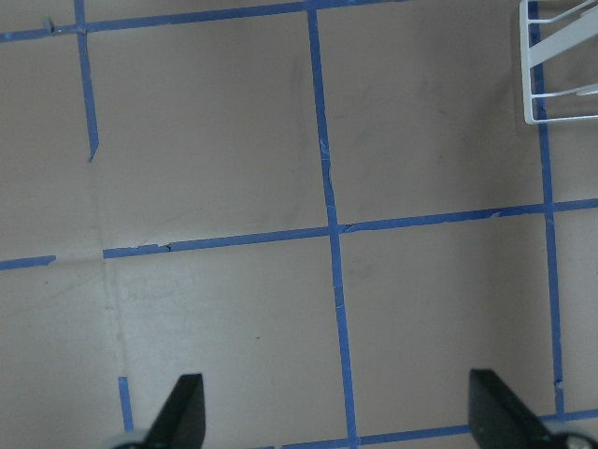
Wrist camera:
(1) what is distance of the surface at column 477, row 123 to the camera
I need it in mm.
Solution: roughly 467 mm
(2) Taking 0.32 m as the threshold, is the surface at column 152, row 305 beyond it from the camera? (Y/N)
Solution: Y
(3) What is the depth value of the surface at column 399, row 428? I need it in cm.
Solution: roughly 48.6 cm
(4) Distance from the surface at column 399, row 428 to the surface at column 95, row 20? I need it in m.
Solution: roughly 0.550 m
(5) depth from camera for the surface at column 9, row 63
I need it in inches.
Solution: roughly 17.9 in
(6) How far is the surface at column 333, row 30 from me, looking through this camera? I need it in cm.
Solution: roughly 45.8 cm
